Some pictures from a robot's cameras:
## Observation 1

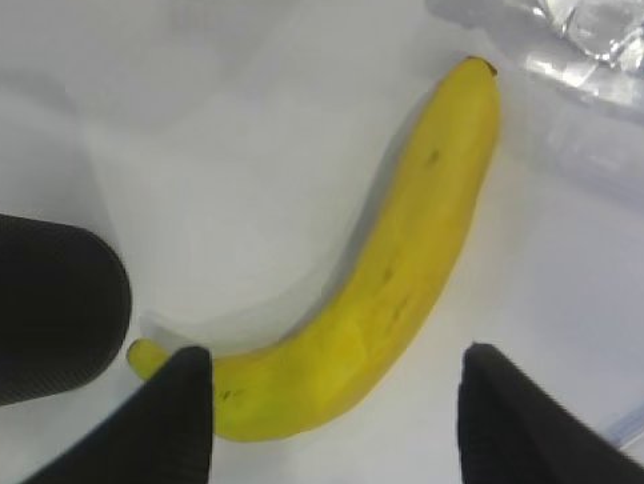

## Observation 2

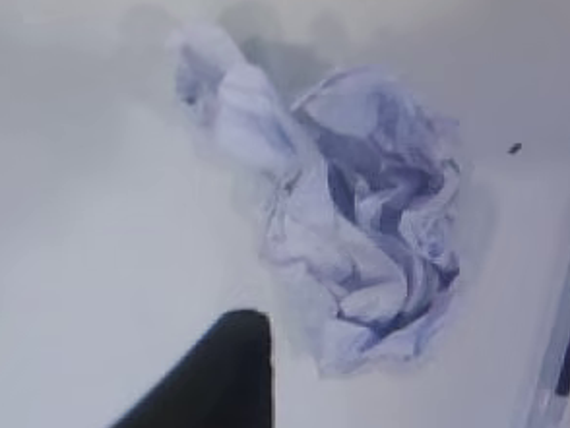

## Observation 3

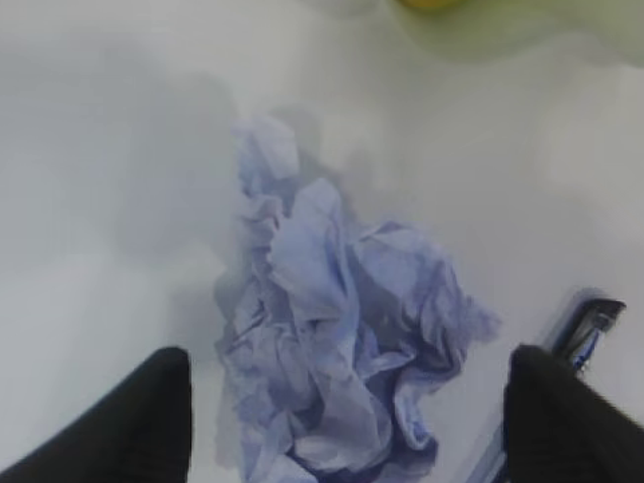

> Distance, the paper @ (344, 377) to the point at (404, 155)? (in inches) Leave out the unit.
4
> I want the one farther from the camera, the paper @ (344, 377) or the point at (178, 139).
point at (178, 139)
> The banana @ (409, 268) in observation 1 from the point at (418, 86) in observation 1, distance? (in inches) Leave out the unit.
4
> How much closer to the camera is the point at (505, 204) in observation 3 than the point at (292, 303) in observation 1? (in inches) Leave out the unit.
2
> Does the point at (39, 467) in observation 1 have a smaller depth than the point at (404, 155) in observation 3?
No
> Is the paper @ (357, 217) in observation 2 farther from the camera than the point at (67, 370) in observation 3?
Yes
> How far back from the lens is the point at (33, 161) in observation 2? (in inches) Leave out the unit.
12
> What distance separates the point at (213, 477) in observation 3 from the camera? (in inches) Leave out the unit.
8
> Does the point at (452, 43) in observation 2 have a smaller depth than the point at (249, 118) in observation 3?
No
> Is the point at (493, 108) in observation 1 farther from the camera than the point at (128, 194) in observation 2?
No
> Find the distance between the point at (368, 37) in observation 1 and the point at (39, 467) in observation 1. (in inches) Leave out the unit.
10
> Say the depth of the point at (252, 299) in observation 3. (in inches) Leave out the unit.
8
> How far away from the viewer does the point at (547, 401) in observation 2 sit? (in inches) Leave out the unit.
11
